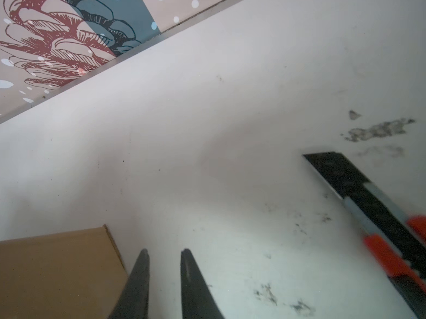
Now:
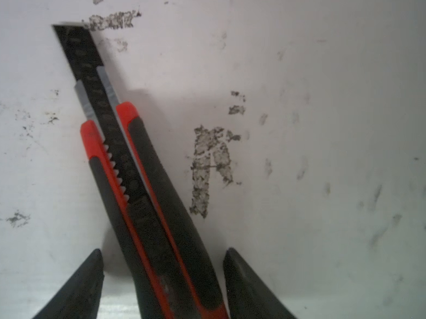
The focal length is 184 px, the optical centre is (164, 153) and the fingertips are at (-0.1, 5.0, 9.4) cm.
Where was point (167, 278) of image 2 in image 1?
out of view
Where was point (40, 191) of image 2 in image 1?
[323, 286]
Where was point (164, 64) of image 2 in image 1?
out of view
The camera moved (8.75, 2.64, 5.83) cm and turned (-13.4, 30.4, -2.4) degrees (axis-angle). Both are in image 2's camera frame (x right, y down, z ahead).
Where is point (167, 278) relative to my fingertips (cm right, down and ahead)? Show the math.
Same point in image 1: out of view, so can't triangulate
Depth ≈ 8.0 cm
Right of the camera ≈ 0.1 cm
Down from the camera ≈ 5.1 cm
Offset = (right, down, depth) - fingertips = (0.1, 5.1, 8.0) - (-0.1, 5.0, 9.4) = (0.2, 0.1, -1.4) cm
Would closing now pinch that exact spot? yes
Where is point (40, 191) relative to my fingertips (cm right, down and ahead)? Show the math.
Same point in image 1: (323, 286)
Lens distortion: small
Corrected for the turn = (323, 286) rotated by (13.4, -30.4, 2.4) degrees = (187, 212)
Parallax in x = 187 - 40 = 147 px
Pixels from centre = 187 - 164 = 23 px
Depth = (focal length · move right - pixels from centre · move ahead) / parallax = (184 · 8.75 - 23 · 5.83) / 147 = (1610 - 134.09) / 147 = 1475.91 / 147 = 10.0 cm
Right of the camera = (x - centre x) · depth / focal length = (40 - 164) · 10.0 / 184 = -6.7 cm
Down from the camera = (y - centre y) · depth / focal length = (191 - 153) · 10.0 / 184 = 2.1 cm
Offset = (right, down, depth) - fingertips = (-6.7, 2.1, 10.0) - (-0.1, 5.0, 9.4) = (-6.6, -2.9, 0.6) cm
Would closing now pinch that exact spot? no
